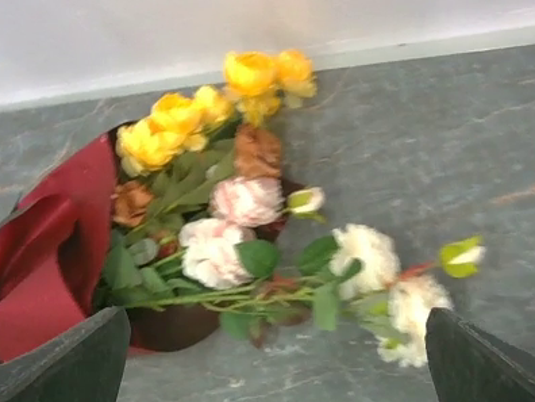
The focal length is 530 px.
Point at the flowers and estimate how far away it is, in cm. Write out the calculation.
Position in the image: (260, 221)
Opposite edges: (211, 200), (283, 204)
Size in pixels = sqrt((283 - 211)^2 + (204 - 200)^2) = 72 px
Real size ≈ 6.3 cm
Depth = focal length * real size / size in pixels = 530 * 6.3 / 72 = 46.4 cm
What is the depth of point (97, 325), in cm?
12.8
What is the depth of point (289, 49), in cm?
57.9
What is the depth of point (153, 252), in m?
0.487
